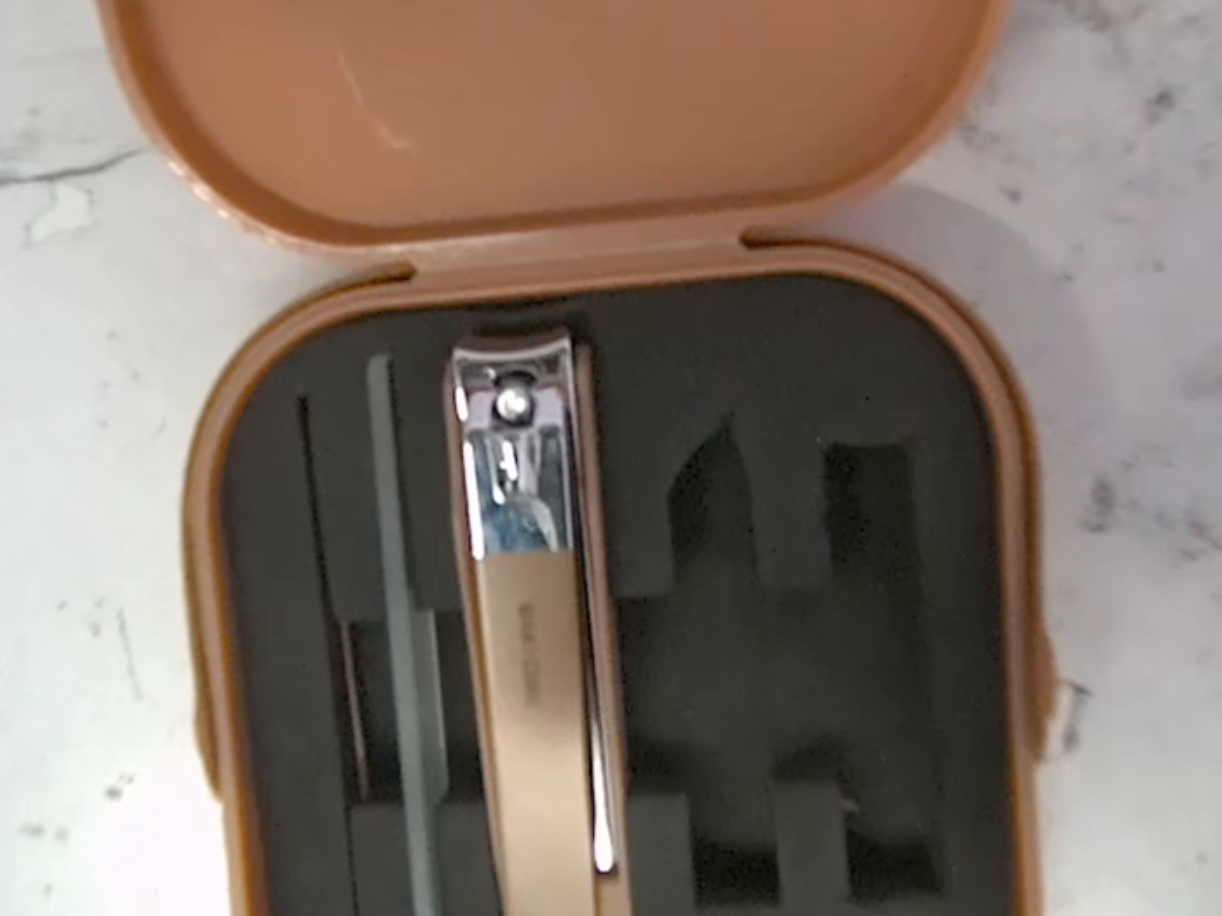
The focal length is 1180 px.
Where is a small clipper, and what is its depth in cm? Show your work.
Pixel: (542, 621)
Endpoints: (475, 688), (614, 674)
Apparent size = √((614 - 475)² + (688 - 674)²) = 140 px
Actual size ≈ 1.8 cm
Depth = focal length × actual size / apparent size = 1180 × 1.8 / 140 = 15.2 cm
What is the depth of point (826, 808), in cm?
15.5
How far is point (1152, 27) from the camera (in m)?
0.158
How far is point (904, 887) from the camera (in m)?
0.156
